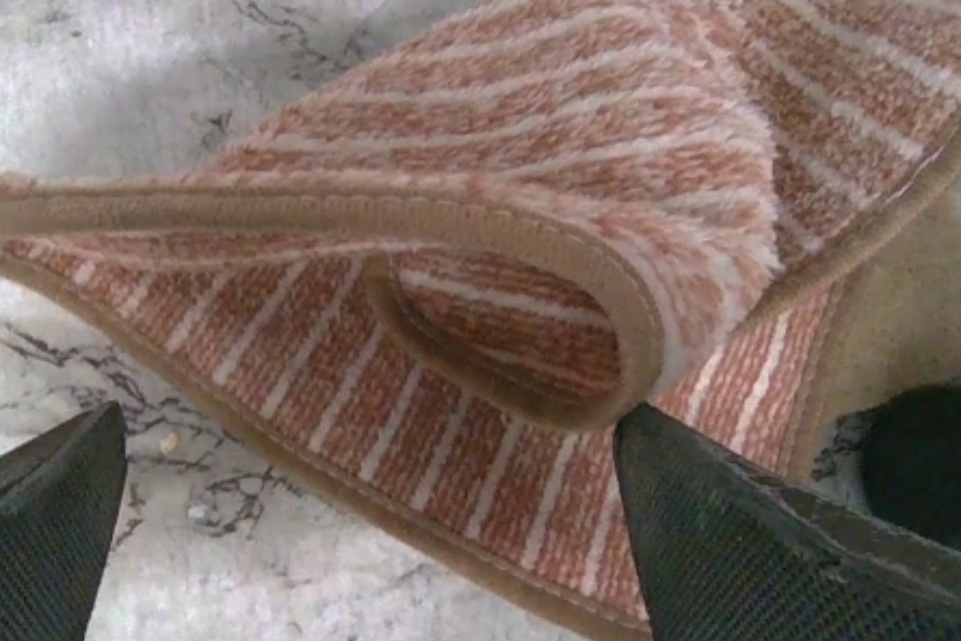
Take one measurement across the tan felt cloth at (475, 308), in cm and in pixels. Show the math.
Real size ~ 12.7 cm
Endpoints: (465, 572), (488, 1)
Apparent size = sqrt((488 - 465)**2 + (572 - 1)**2) = 571 px
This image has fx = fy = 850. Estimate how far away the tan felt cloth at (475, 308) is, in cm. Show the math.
Depth = focal length * real size / apparent size = 850 * 12.7 / 571 = 18.9 cm
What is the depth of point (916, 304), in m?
0.219
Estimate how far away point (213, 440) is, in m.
0.200
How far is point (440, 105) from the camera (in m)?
0.179
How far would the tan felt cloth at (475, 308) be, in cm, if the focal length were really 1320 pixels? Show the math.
Depth = focal length * real size / apparent size = 1320 * 12.7 / 571 = 29.4 cm
